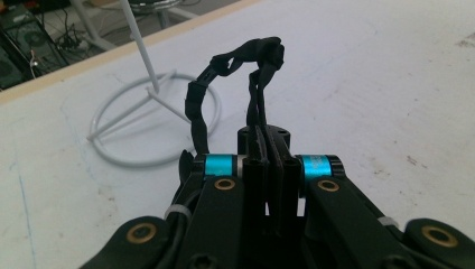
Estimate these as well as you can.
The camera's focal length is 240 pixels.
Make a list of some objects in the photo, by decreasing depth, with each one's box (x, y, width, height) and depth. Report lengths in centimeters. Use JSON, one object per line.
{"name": "black computer tower", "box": [0, 4, 68, 71], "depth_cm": 120.2}
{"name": "white wire stand", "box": [87, 0, 134, 167], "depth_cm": 24.7}

